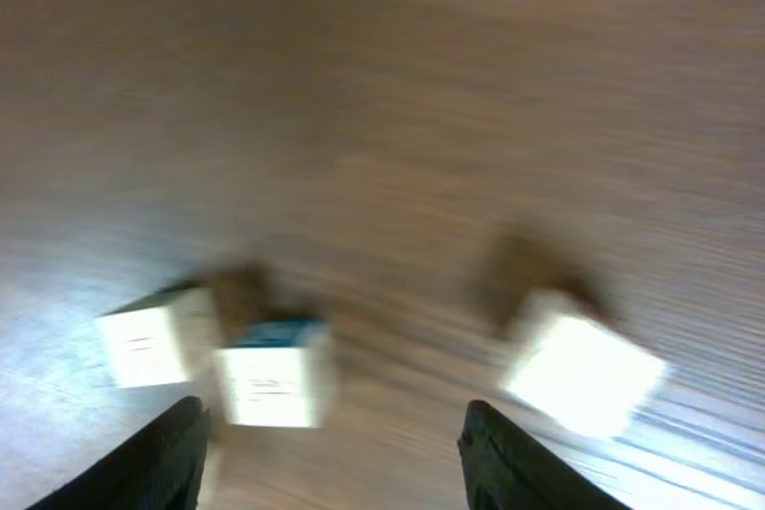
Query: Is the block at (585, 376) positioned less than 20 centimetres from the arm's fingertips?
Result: yes
